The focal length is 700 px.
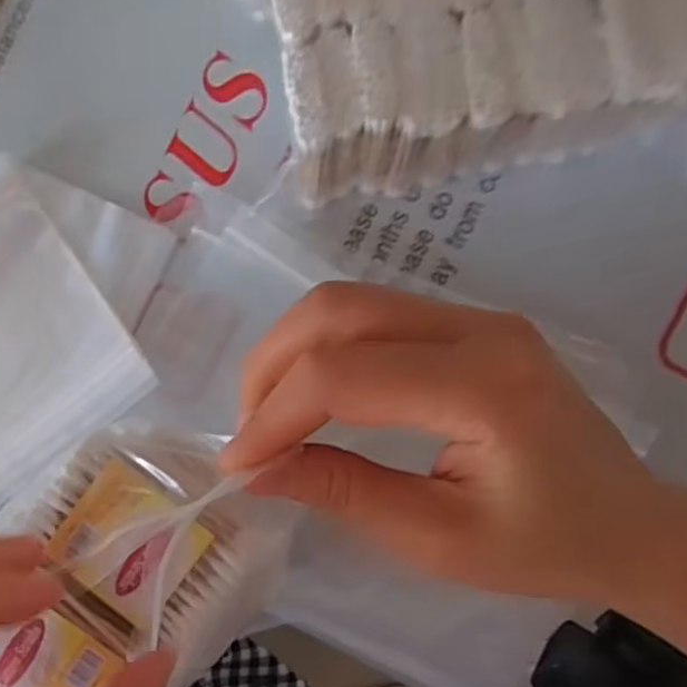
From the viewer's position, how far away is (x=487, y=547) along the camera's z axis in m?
0.19

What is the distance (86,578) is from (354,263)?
290 millimetres

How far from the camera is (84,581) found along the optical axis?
0.676ft

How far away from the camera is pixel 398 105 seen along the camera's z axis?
0.40m

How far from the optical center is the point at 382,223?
47.3 centimetres

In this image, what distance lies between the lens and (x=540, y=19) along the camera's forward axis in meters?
0.42

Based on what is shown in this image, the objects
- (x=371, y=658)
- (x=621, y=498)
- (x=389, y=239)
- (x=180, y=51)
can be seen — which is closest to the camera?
(x=621, y=498)

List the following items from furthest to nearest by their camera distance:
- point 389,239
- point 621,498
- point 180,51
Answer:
point 180,51 → point 389,239 → point 621,498

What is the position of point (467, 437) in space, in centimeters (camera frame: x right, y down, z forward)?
(2.8, 2.5, 18.2)

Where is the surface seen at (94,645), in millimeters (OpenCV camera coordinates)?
(-77, 94, 196)

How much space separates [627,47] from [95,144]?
301 mm

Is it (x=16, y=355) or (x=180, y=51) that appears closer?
(x=16, y=355)

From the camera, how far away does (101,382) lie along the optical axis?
0.42 m

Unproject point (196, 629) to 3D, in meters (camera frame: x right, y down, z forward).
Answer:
(-0.046, 0.091, 0.208)

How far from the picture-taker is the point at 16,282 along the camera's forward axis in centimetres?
43.3

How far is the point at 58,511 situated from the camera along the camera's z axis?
21.4 centimetres

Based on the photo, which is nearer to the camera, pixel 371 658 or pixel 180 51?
pixel 371 658

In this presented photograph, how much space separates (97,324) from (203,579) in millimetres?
256

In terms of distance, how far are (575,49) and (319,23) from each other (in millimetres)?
125

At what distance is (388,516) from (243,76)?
369 mm

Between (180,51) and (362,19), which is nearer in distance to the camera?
(362,19)

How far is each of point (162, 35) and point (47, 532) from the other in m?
0.43

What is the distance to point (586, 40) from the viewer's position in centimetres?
41.7
